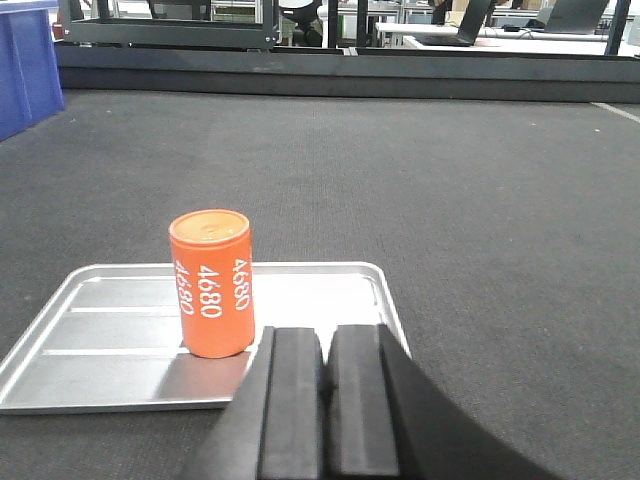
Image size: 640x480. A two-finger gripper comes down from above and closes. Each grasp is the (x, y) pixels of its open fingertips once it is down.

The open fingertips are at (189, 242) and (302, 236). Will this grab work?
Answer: No

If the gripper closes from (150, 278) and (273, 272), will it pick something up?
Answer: Yes

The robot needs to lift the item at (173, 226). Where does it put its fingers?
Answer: [[155, 277], [269, 266]]

